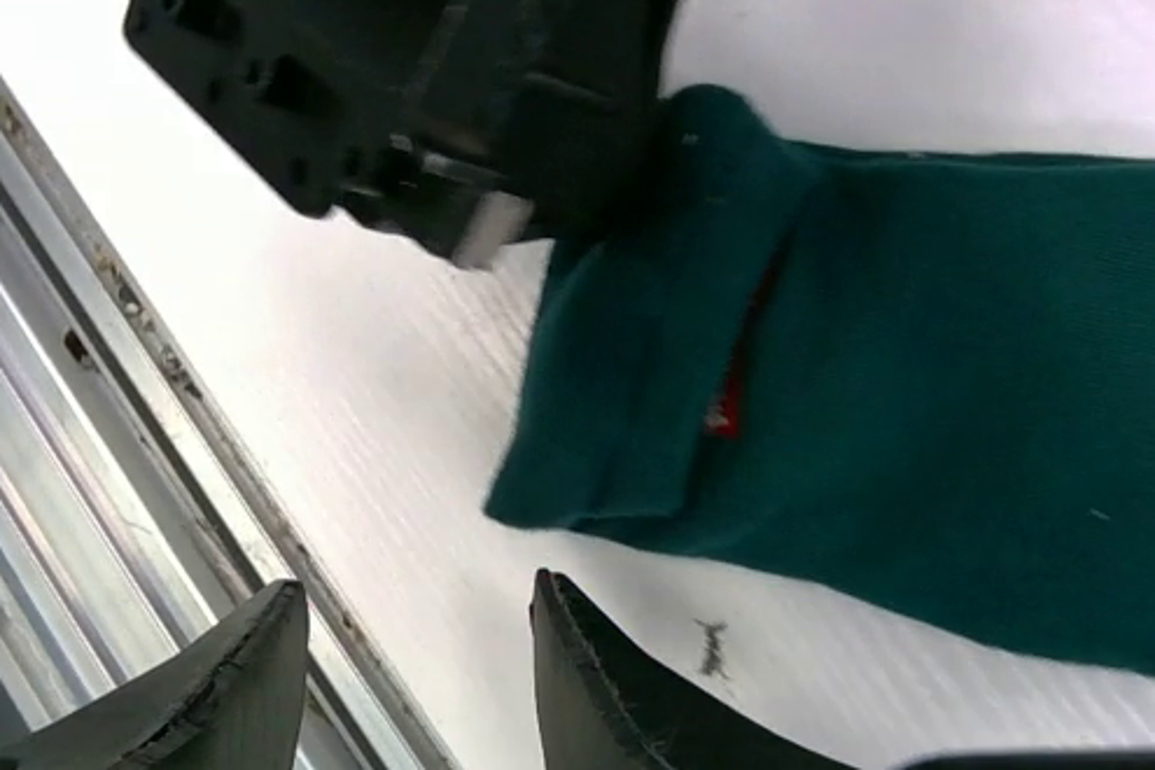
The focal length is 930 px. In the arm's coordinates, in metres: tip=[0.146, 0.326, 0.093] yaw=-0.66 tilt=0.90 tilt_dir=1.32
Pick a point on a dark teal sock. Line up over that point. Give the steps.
Dark teal sock: at (955, 449)
Spot straight below the gripper: (559, 542)
Gap right in the image ≈ 0.078 m
Gap up in the image ≈ 0.021 m
Image right, in the arm's axes = (cos(yaw), sin(yaw)) = (cos(-0.66), sin(-0.66)) = (0.790, -0.613)
Image up, in the arm's axes = (-sin(yaw), cos(yaw)) = (0.613, 0.790)
Move = gap right · image right + gap up · image up = 0.078 · (0.790, -0.613) + 0.021 · (0.613, 0.790) = (0.074, -0.031) m
Goal = tip + move = (0.146, 0.326) + (0.074, -0.031) = (0.220, 0.295) m
Length of the move = √(0.074² + (-0.031)²) = 0.080 m
Lined up already (within 0.02 m)? 0.080 ≥ 0.02, so no
